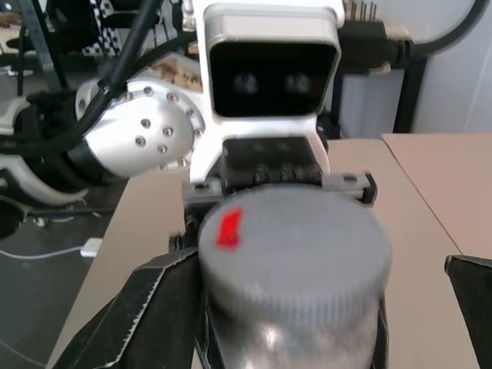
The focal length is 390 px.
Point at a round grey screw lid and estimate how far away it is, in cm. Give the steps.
Position in the image: (292, 254)
Edges: (199, 245), (390, 264)
Apparent span = sqrt((390 - 199)**2 + (264 - 245)**2) = 192 px
Real span ~ 4.4 cm
Depth = focal length * real span / apparent span = 390 * 4.4 / 192 = 8.9 cm
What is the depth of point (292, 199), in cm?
10.5
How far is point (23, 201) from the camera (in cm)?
23.1
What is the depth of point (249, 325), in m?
0.083
